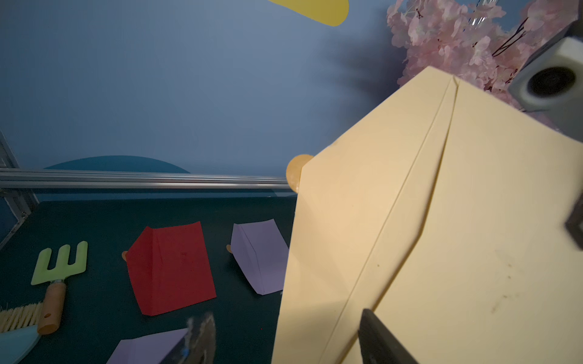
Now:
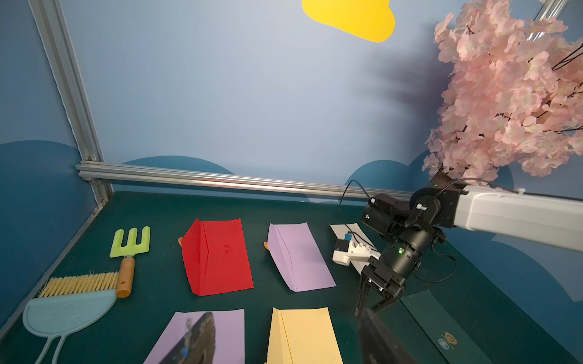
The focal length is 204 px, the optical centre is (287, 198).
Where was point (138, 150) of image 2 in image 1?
[64, 152]
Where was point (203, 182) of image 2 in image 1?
[153, 184]
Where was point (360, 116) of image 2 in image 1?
[322, 105]
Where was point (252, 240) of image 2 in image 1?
[214, 245]
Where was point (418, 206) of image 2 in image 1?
moved
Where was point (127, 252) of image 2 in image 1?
[55, 276]
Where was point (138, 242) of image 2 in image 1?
[70, 262]
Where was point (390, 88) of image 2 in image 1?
[348, 73]
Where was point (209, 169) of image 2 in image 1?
[158, 168]
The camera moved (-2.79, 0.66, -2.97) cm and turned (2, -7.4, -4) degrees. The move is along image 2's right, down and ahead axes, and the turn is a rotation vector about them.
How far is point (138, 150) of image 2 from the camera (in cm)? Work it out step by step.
In image 1: (64, 152)
Lens distortion: small
Corrected for the turn = (64, 152) rotated by (-2, 7.4, 4) degrees = (119, 152)
Disparity in x = 119 - 138 = -19 px
Pixels from centre = 119 - 287 = -168 px
Depth = (focal length · move right - pixels from centre · move ahead) / disparity = (204 · (-2.79) - (-168) · (-2.97)) / (-19) = (-569.16 - 498.96) / (-19) = -1068.12 / (-19) = 56.2 cm
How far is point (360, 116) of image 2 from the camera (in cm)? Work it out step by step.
In image 1: (322, 105)
Lens distortion: small, but non-square pixels can throw off triangulation
Depth by eye ≈ 63.7 cm
